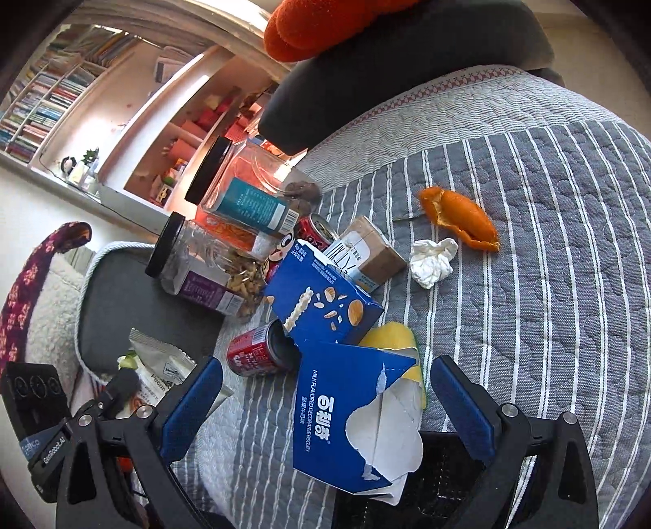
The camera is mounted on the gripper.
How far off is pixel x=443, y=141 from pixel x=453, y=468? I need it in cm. 26.7 cm
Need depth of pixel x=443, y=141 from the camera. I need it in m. 0.193 m
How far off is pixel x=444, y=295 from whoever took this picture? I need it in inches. 6.6 in
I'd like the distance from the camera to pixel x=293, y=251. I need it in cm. 19.9 cm
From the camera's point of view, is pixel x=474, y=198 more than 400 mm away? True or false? false
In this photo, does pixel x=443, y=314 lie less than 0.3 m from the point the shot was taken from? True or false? true
